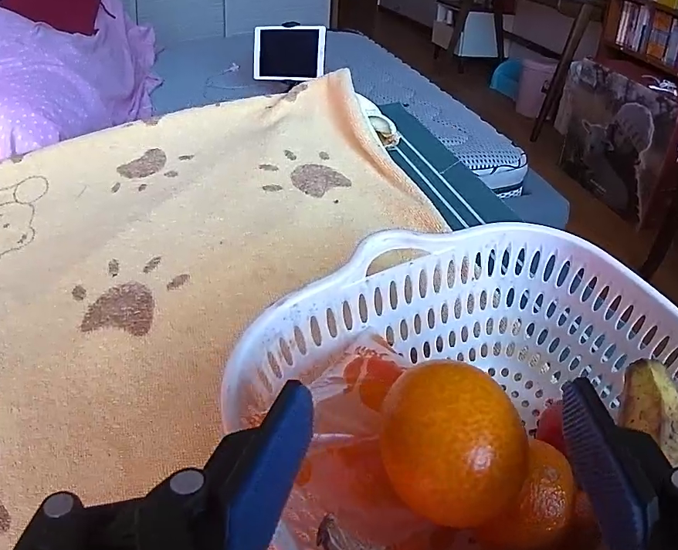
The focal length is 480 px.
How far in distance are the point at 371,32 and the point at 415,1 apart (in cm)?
55.7

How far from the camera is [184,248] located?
28.4cm

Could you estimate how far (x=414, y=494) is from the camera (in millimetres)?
109

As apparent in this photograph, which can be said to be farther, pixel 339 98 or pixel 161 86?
pixel 161 86

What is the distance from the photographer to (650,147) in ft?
4.521

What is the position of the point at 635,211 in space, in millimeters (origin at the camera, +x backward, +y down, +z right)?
(-1511, -238, 1091)

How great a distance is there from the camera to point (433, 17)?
3713mm

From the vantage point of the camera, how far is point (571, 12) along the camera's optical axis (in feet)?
5.792

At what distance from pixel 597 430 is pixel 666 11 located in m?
2.189

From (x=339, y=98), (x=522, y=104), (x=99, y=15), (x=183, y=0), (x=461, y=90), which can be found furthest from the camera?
(x=183, y=0)

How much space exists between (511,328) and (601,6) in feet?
7.548

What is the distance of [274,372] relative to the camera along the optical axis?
6.20 inches

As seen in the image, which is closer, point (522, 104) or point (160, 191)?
point (160, 191)

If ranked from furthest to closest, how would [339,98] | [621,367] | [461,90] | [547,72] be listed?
1. [461,90]
2. [547,72]
3. [339,98]
4. [621,367]

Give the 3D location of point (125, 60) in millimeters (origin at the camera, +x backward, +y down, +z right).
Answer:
(-1472, -746, -807)

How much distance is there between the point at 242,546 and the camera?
70mm

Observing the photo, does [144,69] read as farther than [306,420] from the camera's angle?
Yes

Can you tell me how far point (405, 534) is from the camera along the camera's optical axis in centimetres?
12.2

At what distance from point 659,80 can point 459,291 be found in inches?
72.75

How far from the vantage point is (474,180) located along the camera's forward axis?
0.377 metres

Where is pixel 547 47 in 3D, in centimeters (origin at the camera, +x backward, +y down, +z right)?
(-247.9, -141.8, 122.4)

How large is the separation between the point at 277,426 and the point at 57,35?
1.463 metres

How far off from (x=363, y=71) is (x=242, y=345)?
1.715 m
